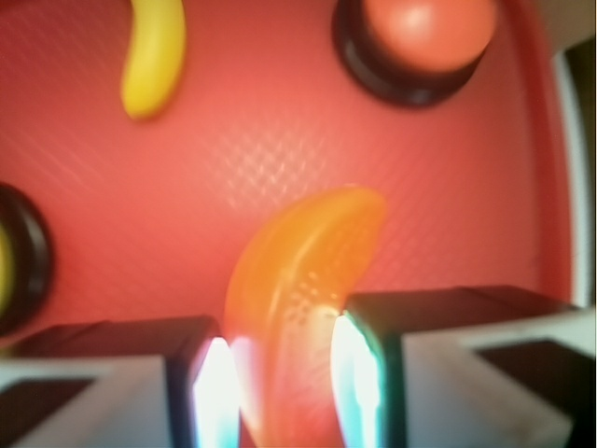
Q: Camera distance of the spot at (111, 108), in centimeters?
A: about 15.5 cm
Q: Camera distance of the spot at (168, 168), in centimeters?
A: about 15.9 cm
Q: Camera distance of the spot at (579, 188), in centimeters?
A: about 19.5 cm
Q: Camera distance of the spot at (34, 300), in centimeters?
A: about 15.2 cm
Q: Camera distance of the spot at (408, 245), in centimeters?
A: about 17.5 cm
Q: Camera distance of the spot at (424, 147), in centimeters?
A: about 17.3 cm
